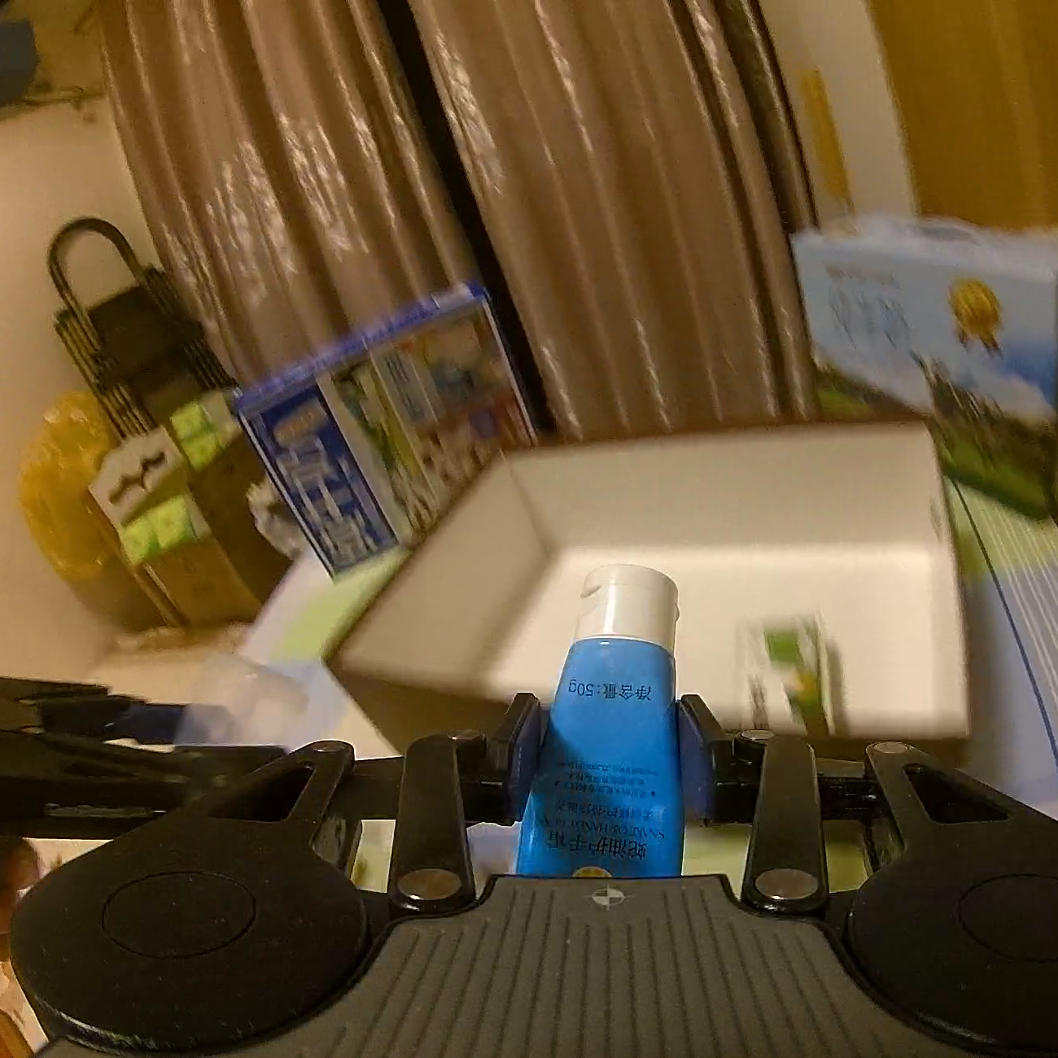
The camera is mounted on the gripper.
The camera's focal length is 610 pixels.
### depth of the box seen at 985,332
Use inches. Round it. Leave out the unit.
14

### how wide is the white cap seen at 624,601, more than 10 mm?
Yes.

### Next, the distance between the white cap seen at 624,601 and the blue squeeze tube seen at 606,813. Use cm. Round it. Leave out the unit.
5

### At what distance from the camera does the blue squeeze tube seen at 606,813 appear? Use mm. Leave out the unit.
119

